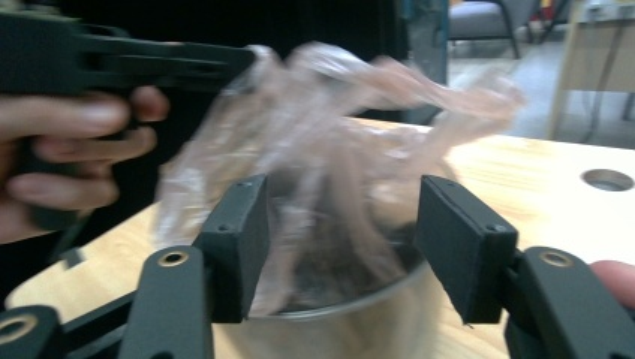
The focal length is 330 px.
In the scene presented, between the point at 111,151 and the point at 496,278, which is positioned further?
the point at 111,151

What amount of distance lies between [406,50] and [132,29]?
114.1 centimetres

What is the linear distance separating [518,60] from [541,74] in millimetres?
387

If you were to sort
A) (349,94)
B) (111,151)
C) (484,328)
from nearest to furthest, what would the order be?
(349,94) < (111,151) < (484,328)

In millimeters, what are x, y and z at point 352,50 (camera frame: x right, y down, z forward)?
(167, -602, 1514)

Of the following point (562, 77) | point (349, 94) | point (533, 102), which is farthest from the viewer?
point (533, 102)

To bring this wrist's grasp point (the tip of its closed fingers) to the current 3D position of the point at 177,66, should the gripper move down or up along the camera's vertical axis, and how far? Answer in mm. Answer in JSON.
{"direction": "up", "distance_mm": 60}

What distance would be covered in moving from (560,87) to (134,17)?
1.625m

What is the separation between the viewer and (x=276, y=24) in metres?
1.415

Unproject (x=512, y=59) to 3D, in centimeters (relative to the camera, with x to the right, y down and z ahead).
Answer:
(164.1, -100.7, 270.5)

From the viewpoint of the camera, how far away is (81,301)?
381 mm

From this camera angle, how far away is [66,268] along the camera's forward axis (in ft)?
1.437

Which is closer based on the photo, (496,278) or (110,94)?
(496,278)

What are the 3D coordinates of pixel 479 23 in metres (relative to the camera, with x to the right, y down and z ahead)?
(1.382, -1.324, 2.739)

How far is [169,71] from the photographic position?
15.3 cm

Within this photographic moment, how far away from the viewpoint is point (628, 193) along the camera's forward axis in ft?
1.188

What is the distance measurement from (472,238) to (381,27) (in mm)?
1522

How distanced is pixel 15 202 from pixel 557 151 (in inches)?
22.51

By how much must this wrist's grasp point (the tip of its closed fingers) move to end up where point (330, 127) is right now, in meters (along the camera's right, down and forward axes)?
(-0.003, -0.028, 0.025)

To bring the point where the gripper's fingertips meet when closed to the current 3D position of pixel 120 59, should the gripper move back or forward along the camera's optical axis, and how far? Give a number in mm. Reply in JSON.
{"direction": "forward", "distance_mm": 23}

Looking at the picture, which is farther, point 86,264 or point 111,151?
point 86,264

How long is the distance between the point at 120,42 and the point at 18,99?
0.162ft

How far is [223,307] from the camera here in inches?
2.92

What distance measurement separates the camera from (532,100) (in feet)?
6.683

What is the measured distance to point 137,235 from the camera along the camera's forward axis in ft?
1.558

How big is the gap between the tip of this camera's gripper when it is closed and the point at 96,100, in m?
0.122

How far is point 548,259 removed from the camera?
0.214ft
